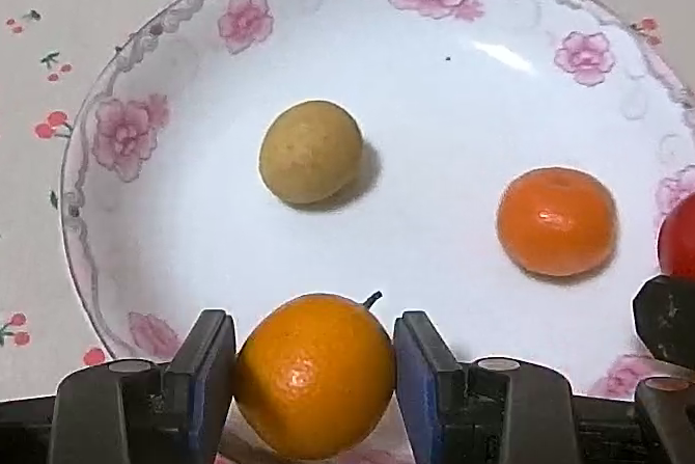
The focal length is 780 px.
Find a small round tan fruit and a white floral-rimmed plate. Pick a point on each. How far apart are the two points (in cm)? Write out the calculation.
Small round tan fruit: pixel (312, 147), depth ≈ 21.7 cm
White floral-rimmed plate: pixel (474, 73), depth ≈ 26.2 cm
Gap in the image plane ≈ 6.1 cm
Depth gap = 26.2 - 21.7 = 4.5 cm
Distance = √(gap in the image plane² + depth gap²) = √(6.1² + 4.5²) = 7.6 cm
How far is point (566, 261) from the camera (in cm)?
20.5
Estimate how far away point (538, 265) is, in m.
0.209
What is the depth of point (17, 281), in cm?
22.0
